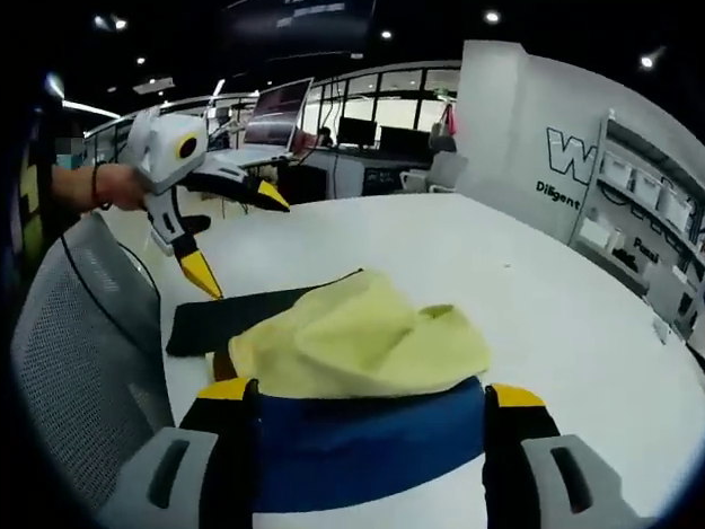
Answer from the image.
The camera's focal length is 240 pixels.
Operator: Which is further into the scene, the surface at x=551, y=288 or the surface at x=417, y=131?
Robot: the surface at x=417, y=131
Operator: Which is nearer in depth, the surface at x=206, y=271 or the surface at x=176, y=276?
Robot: the surface at x=206, y=271
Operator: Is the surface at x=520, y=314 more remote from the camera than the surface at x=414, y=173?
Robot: no
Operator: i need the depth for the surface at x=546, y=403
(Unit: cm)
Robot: 16.1 cm
